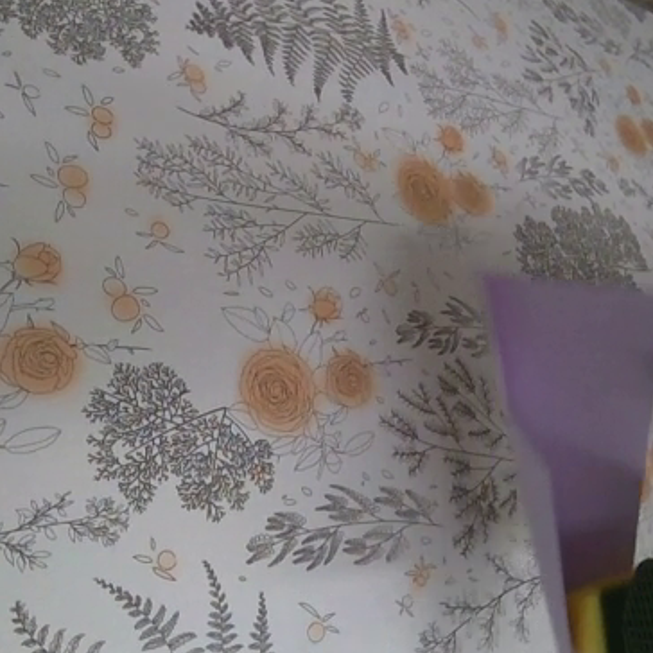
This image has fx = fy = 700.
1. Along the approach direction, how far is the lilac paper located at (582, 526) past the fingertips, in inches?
5.7 inches more.
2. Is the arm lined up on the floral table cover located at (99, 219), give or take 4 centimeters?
No.
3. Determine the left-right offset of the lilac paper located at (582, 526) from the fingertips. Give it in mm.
I'd say 120 millimeters to the right.
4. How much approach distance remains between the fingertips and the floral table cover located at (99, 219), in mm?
The floral table cover located at (99, 219): 220 millimeters.
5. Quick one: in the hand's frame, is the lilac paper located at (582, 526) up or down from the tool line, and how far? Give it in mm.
Move the gripper 114 millimeters down.
